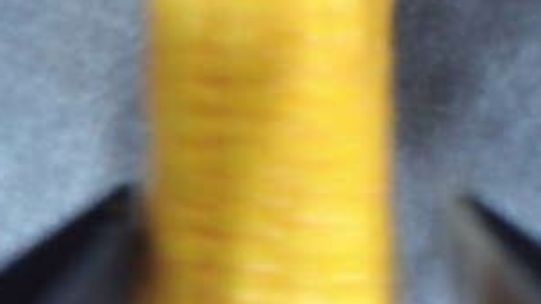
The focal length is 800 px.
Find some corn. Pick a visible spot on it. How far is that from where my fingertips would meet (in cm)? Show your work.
Where the fingertips would meet: at (302, 202), depth: about 13.4 cm
Corn: at (268, 50), depth: about 10.8 cm
Forward = object depth - fingertip depth = 10.8 - 13.4 = -2.6 cm
Right of the fingertips: about -0.5 cm
Down from the fingertips: about -2.5 cm
Distance = sqrt(forward^2 + right^2 + down^2) = sqrt((-2.6)^2 + (-0.5)^2 + (-2.5)^2) = 3.6 cm
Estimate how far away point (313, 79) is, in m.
0.108
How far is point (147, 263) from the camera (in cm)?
11.8
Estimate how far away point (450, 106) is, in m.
0.146
